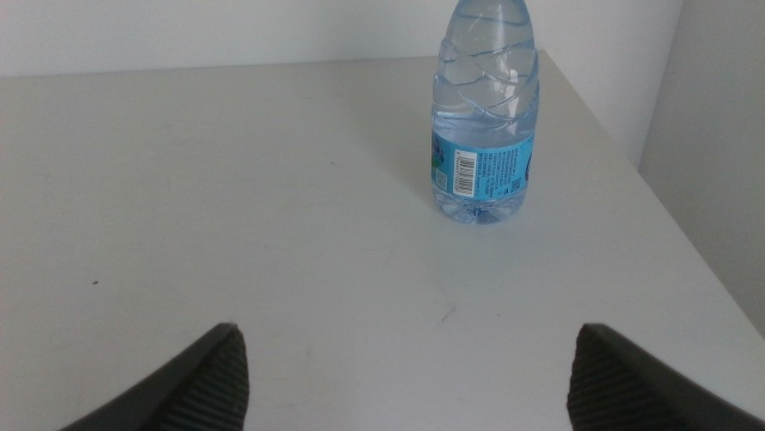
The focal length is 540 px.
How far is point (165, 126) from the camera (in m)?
0.497
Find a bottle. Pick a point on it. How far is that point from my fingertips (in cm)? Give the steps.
Where the fingertips would meet: pixel (412, 359), depth ≈ 11.9 cm
Bottle: pixel (487, 76), depth ≈ 30.8 cm
Ahead = object depth − fingertip depth = 30.8 − 11.9 = 18.9 cm
Right of the fingertips ≈ 5.3 cm
Down from the fingertips ≈ -11.1 cm
Distance = √(ahead² + right² + down²) = √(18.9² + 5.3² + (-11.1)²) = 22.6 cm
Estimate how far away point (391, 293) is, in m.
0.323
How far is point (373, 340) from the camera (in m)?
0.295
